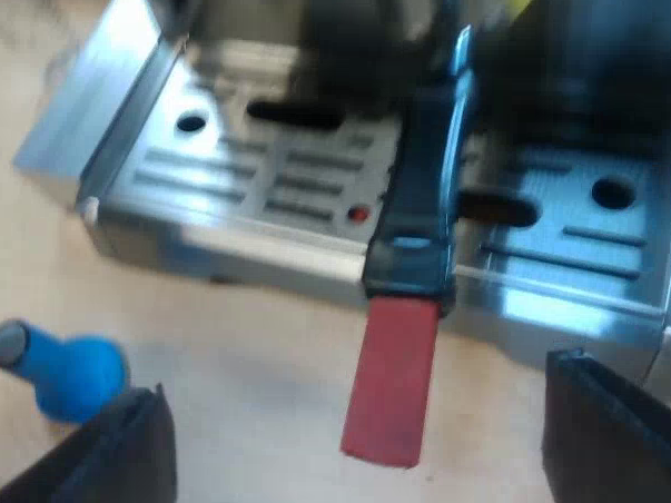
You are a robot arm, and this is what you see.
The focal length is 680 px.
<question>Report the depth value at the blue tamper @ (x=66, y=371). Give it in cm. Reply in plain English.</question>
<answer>34.2 centimeters from the camera.</answer>
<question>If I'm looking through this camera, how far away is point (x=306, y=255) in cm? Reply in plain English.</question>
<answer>I'd estimate 32.7 centimeters.</answer>
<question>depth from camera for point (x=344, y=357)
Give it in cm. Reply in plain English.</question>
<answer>The depth is 35.5 centimeters.</answer>
